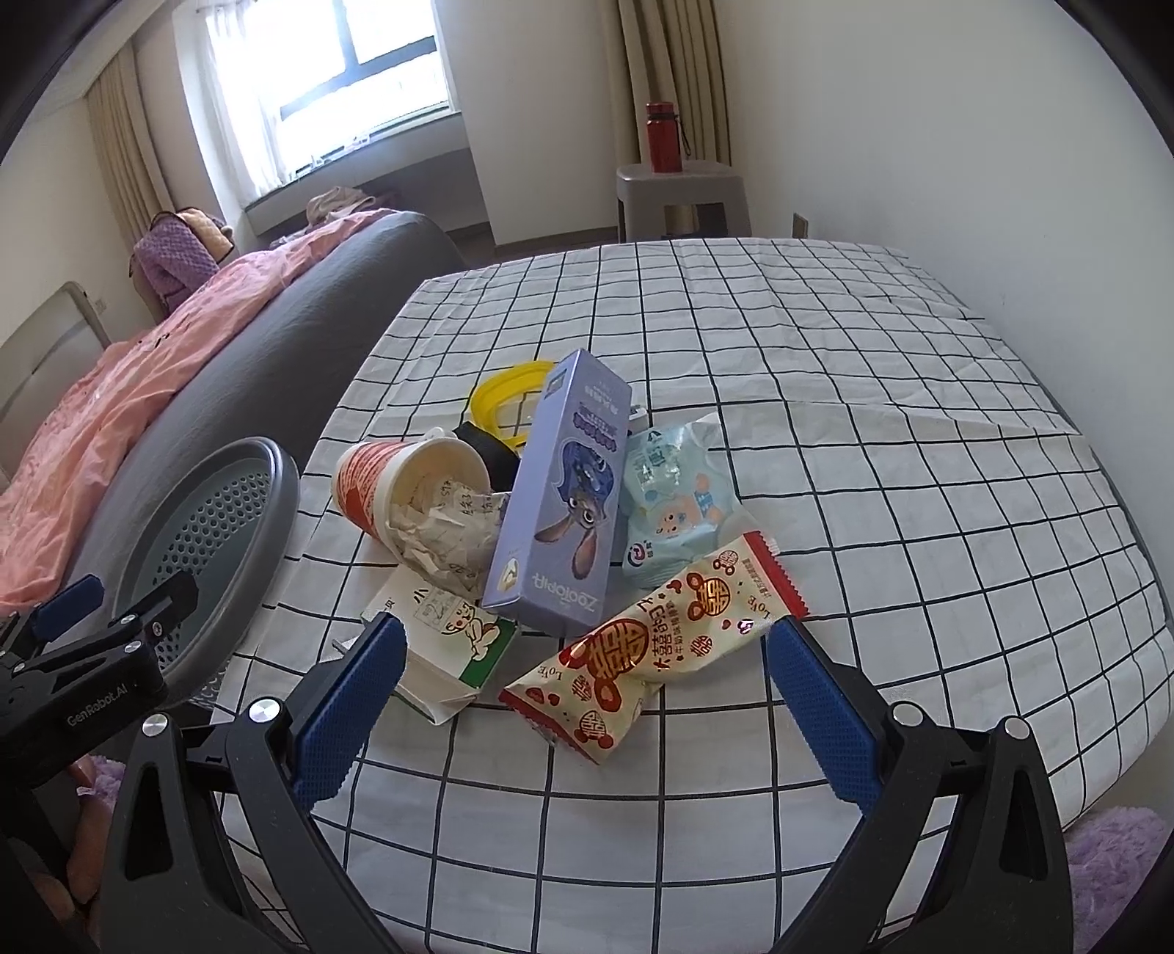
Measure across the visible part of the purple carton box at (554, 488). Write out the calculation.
True size ≈ 5.0 cm
Edge pixels: (516, 479), (617, 505)
Size in pixels = √((617 - 516)² + (505 - 479)²) = 104 px
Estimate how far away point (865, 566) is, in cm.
20.2
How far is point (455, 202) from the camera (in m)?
1.987
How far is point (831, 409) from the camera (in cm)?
27.5
